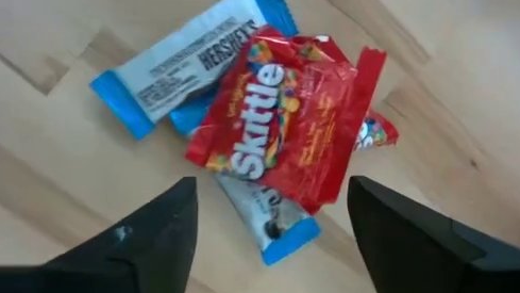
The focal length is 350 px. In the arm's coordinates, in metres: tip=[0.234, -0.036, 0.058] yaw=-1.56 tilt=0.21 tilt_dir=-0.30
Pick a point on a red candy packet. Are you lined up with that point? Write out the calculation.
Red candy packet: at (274, 137)
Going straight down, the gripper lands at: (269, 164)
Gap right in the image ~ 0.002 m
Gap up in the image ~ 0.012 m
Image right, in the arm's axes = (cos(yaw), sin(yaw)) = (cos(-1.56), sin(-1.56)) = (0.011, -1.000)
Image up, in the arm's axes = (-sin(yaw), cos(yaw)) = (1.000, 0.011)
Move = gap right * image right + gap up * image up = 0.002 * (0.011, -1.000) + 0.012 * (1.000, 0.011) = (0.012, -0.002) m
Goal = tip + move = (0.234, -0.036) + (0.012, -0.002) = (0.246, -0.038) m
Distance to move = sqrt(0.012**2 + (-0.002)**2) = 0.012 m
Lined up (within 0.02 m)? 0.012 < 0.02, so yes
